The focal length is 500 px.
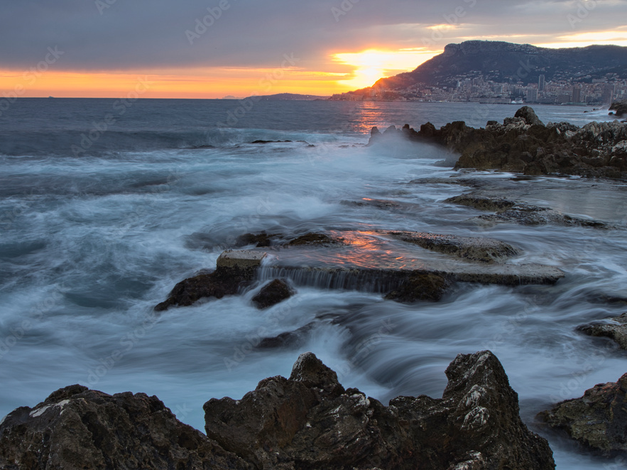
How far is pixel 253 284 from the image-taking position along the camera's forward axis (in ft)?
23.8

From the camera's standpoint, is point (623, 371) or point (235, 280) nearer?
point (623, 371)

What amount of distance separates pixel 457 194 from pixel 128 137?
87.6 ft

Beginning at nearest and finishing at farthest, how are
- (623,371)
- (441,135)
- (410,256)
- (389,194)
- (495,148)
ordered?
(623,371) < (410,256) < (389,194) < (495,148) < (441,135)

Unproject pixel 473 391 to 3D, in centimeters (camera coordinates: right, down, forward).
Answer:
(99, 97, 311)

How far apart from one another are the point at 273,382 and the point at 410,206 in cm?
938

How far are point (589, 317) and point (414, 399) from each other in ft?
12.1

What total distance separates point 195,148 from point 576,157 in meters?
21.7

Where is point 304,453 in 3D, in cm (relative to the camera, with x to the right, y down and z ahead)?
(-5, 124, 281)

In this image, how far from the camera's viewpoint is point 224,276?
7.41 m

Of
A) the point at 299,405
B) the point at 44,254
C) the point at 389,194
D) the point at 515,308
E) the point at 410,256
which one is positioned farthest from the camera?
the point at 389,194

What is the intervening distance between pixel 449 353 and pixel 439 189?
9.37 metres

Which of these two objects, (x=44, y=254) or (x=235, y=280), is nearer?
(x=235, y=280)

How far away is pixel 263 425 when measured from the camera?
283 cm

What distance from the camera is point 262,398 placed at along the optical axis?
291 centimetres

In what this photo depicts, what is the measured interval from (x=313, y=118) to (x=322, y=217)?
188 feet

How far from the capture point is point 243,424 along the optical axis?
2886 millimetres

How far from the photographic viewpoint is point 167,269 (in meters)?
8.83

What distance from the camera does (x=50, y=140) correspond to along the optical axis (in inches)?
1216

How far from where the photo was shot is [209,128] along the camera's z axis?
43.3 m

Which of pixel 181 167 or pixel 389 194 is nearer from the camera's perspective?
pixel 389 194

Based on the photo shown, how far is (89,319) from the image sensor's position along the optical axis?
7.10m

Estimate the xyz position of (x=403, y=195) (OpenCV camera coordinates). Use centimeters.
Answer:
(247, -108, 1371)
